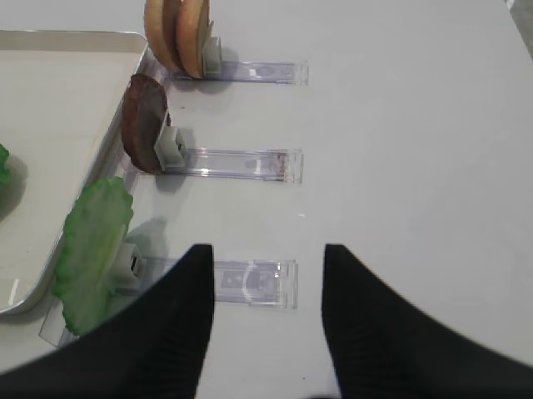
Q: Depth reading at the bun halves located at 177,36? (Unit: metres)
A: 0.432 meters
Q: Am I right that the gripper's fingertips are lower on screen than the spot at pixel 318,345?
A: no
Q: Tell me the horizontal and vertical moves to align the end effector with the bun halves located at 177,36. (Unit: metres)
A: left: 0.094 meters, up: 0.057 meters
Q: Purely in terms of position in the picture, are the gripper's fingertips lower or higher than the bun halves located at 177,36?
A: lower
